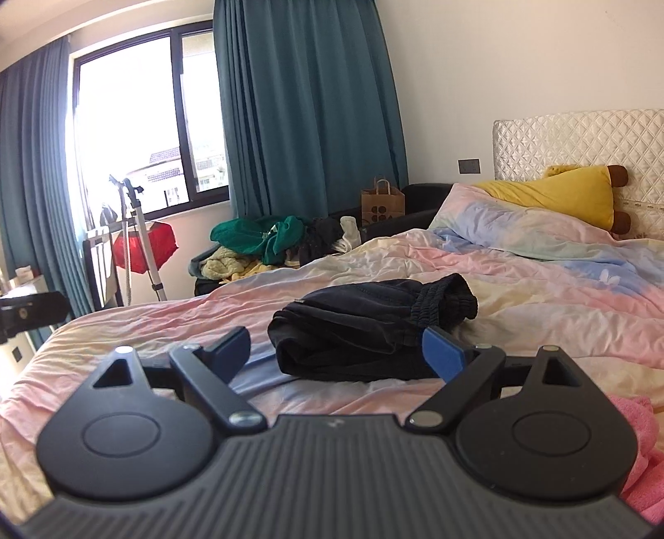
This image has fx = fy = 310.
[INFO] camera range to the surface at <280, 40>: 177 centimetres
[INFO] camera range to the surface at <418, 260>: 96 centimetres
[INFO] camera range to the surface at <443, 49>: 152 centimetres
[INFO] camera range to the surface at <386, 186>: 199 centimetres
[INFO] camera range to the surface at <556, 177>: 92 centimetres
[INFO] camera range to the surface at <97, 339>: 64 centimetres
